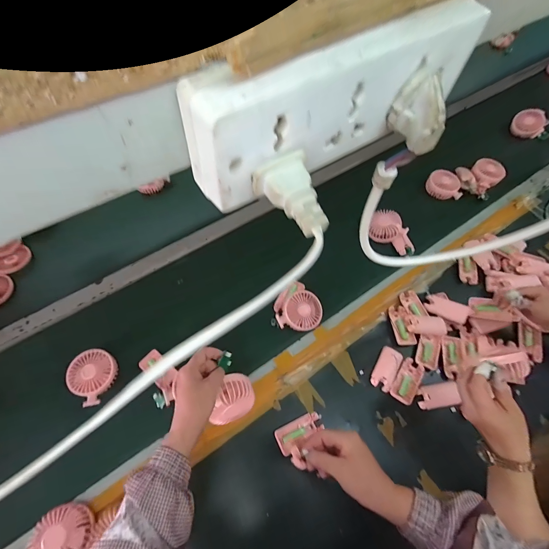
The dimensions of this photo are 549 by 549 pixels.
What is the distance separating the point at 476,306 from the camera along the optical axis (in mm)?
708

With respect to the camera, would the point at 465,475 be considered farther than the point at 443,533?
Yes

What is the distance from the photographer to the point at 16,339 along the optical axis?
0.658 meters

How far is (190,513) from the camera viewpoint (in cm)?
32.8

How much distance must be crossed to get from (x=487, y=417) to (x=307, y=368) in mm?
331

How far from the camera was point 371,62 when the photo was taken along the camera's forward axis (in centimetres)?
12.8

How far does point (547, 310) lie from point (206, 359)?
72.0 centimetres

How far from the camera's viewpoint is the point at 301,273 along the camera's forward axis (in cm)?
12.7

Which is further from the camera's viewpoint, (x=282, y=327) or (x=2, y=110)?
(x=282, y=327)

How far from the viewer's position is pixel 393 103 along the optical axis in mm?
159

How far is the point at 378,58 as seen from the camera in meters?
0.129

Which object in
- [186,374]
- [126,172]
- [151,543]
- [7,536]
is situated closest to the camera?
[126,172]

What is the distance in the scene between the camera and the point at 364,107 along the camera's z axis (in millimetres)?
147

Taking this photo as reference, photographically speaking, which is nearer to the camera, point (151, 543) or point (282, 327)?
point (151, 543)

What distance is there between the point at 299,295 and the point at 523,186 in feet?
3.007

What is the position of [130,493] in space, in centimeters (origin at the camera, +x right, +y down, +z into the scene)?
(-15.9, 24.2, 31.8)

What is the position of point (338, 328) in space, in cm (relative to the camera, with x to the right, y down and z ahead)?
(14.8, 12.8, 69.6)

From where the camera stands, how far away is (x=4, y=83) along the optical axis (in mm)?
82

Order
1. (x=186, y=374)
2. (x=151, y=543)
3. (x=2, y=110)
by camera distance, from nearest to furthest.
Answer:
(x=2, y=110) → (x=151, y=543) → (x=186, y=374)

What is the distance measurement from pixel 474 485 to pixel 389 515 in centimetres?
35.2

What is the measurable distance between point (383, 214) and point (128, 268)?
2.265 ft

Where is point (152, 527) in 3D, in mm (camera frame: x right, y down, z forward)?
(-129, 267, 303)

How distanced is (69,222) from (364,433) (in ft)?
3.086
